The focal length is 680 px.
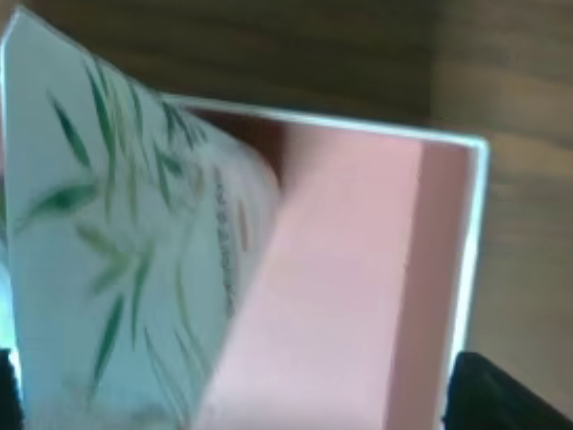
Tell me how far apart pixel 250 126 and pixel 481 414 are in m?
0.206

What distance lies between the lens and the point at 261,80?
28.0 centimetres

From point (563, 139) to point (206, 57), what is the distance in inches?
5.81

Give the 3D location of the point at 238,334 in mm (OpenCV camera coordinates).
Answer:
(-21, 50, 290)

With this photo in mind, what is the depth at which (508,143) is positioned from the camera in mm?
281

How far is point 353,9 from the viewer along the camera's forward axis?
0.276m

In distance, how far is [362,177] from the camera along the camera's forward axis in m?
0.283

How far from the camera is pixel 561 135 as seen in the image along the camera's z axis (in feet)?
0.920

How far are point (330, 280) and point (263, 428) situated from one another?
69mm

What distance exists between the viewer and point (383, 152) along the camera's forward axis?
28.2cm

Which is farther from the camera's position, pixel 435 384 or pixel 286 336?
pixel 286 336

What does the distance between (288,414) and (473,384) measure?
0.704 feet

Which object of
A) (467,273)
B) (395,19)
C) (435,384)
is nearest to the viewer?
(467,273)

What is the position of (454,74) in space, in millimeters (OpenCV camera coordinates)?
(67, -57, 278)

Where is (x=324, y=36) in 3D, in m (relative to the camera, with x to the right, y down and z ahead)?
(0.015, -0.073, 0.277)

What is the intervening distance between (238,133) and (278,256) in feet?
0.177

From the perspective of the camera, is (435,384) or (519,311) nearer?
(435,384)

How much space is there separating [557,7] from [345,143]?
0.100m

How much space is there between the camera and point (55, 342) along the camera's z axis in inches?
3.35

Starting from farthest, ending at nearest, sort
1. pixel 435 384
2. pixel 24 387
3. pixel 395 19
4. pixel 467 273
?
pixel 395 19, pixel 435 384, pixel 467 273, pixel 24 387

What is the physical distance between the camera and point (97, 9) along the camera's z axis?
27.7cm

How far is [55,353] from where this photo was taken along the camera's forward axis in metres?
0.085

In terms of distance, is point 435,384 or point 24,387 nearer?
point 24,387
